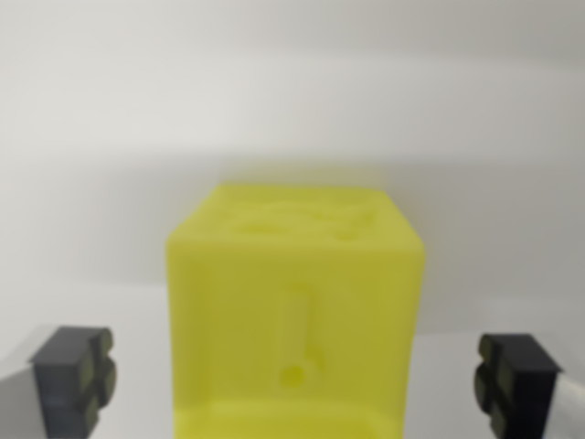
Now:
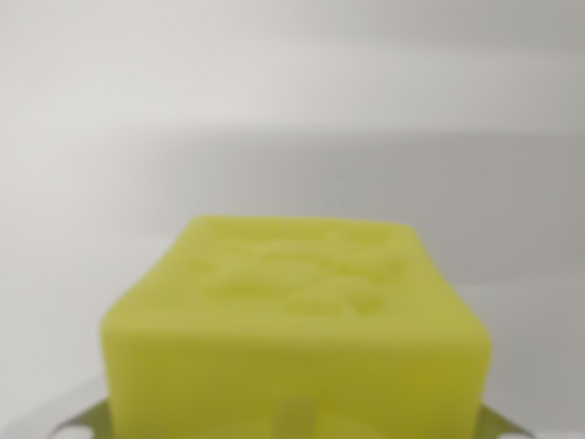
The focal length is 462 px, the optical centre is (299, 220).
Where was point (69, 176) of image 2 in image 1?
[14, 196]
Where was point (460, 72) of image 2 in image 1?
[494, 68]
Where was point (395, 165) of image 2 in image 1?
[412, 183]
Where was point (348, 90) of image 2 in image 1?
[355, 90]
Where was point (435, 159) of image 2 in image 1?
[461, 175]
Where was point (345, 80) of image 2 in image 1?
[351, 77]
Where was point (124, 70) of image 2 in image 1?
[78, 66]
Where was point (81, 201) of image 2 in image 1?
[30, 226]
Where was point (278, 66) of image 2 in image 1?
[268, 60]
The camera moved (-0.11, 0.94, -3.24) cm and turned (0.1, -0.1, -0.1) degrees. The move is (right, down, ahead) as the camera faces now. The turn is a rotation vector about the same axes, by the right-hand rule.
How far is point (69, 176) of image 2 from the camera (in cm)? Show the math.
Same point in image 1: (14, 196)
Lens distortion: small
Corrected for the turn = (14, 196) rotated by (-0.1, 0.1, 0.1) degrees = (15, 196)
Parallax in x = 15 - 69 = -54 px
Pixels from centre = 15 - 299 = -284 px
Depth = (focal length * move right - pixels from centre * move ahead) / parallax = (462 * (-0.11) - (-284) * (-3.24)) / (-54) = (-50.82 - 920.16) / (-54) = -970.98 / (-54) = 18.0 cm
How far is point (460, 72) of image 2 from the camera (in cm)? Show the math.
Same point in image 1: (494, 68)
Lens distortion: small
Corrected for the turn = (494, 68) rotated by (-0.1, 0.1, 0.1) degrees = (495, 69)
Parallax in x = 495 - 460 = 35 px
Pixels from centre = 495 - 299 = 196 px
Depth = (focal length * move right - pixels from centre * move ahead) / parallax = (462 * (-0.11) - 196 * (-3.24)) / 35 = (-50.82 - (-635.04)) / 35 = 584.22 / 35 = 16.7 cm
